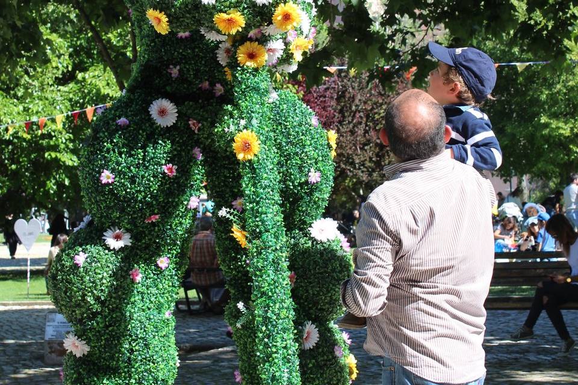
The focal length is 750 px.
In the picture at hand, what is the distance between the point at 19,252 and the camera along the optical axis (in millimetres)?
31328

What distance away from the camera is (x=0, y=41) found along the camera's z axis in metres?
7.07

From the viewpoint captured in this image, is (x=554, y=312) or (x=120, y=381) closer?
(x=120, y=381)

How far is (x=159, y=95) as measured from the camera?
4172mm

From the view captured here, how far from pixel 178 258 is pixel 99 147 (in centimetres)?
77

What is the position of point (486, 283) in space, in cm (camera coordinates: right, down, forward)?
(72, 33, 273)

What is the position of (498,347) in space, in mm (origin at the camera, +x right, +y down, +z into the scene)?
(2303, 1706, 8281)

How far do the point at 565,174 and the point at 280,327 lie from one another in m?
27.8

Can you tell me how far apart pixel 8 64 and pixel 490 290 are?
352 inches

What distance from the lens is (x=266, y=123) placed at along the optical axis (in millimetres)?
3965

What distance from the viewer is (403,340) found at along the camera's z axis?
260 cm

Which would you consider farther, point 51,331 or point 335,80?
point 335,80

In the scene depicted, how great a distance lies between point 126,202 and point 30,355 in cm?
505

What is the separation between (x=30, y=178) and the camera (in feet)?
59.3

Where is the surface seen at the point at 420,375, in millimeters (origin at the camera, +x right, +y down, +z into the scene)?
(444, 619, 2541)

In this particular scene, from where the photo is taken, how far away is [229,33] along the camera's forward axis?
382cm

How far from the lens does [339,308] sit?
434 centimetres

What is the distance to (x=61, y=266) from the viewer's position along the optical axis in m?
4.20

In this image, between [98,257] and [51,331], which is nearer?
[98,257]

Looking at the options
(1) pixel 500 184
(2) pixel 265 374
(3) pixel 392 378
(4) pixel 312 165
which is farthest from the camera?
(1) pixel 500 184

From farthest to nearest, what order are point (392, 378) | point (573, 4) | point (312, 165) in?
1. point (573, 4)
2. point (312, 165)
3. point (392, 378)

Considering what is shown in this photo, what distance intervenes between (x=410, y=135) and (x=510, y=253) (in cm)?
708

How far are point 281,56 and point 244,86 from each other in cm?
29
